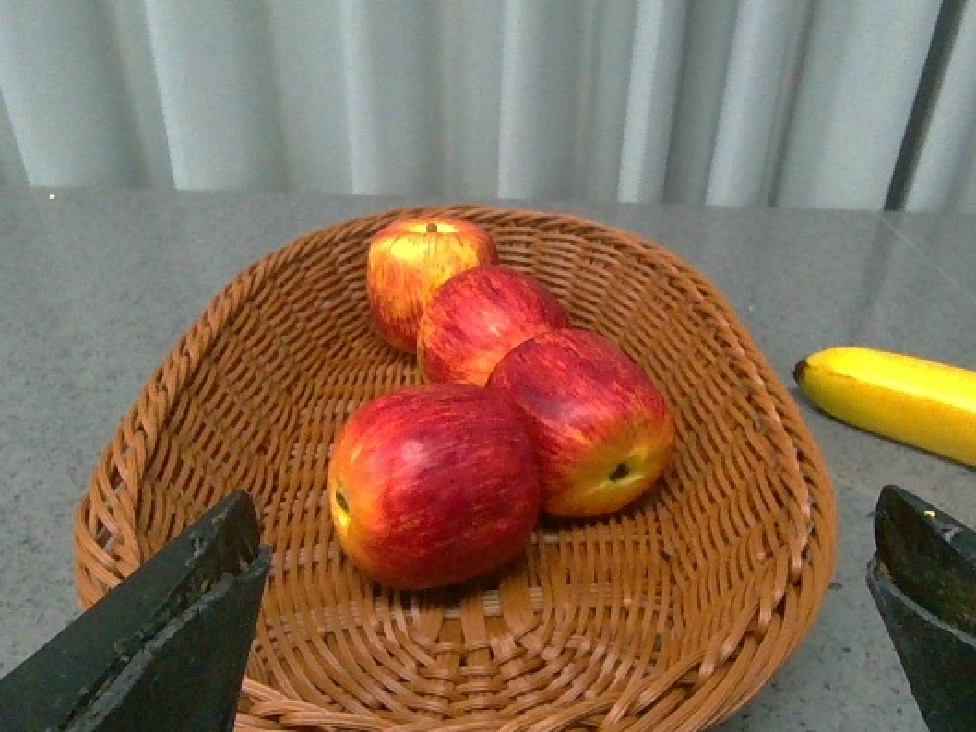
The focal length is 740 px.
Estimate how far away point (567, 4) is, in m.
0.60
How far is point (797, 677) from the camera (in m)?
0.24
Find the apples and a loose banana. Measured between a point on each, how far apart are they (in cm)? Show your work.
Apples: at (438, 482), depth ≈ 22.9 cm
Loose banana: at (947, 417), depth ≈ 33.2 cm
Offset across the image ≈ 22.4 cm
Depth offset = 33.2 - 22.9 = 10.3 cm
Total distance = sqrt(offset across the image^2 + depth offset^2) = sqrt(22.4^2 + 10.3^2) = 24.7 cm
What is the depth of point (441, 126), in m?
0.66
